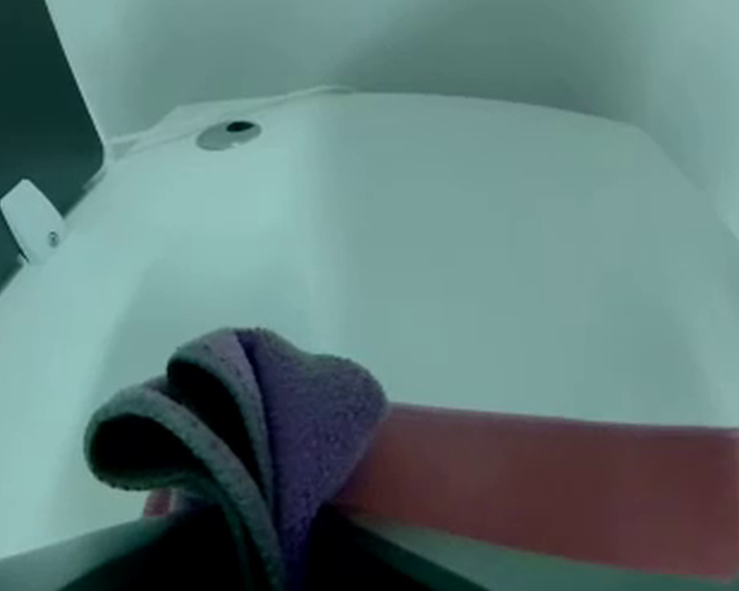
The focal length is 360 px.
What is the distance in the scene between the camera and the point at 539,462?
13.4 cm

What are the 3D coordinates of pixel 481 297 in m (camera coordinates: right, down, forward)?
(0.059, 0.001, 0.196)

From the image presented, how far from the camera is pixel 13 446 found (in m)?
0.110

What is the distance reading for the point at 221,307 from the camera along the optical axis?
180mm

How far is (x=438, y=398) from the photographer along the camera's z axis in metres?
0.154

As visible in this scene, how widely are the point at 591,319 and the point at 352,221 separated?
14.9 cm

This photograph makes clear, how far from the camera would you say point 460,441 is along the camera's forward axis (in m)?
0.138

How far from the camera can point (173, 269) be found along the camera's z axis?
0.199m

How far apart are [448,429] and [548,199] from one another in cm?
20.2

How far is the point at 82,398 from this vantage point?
13.4 centimetres

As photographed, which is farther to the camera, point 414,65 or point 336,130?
point 414,65

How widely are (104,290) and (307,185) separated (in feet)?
0.532

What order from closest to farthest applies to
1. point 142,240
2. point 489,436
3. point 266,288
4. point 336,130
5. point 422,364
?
1. point 489,436
2. point 422,364
3. point 266,288
4. point 142,240
5. point 336,130

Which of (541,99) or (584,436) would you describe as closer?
(584,436)

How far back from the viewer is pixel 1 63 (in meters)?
0.143

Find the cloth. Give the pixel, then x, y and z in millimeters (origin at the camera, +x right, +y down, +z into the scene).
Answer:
(273,415), at (-25, 33, 93)

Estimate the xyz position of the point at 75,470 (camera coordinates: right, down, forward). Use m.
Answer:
(-0.124, 0.076, 0.110)

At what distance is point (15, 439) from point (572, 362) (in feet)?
0.915
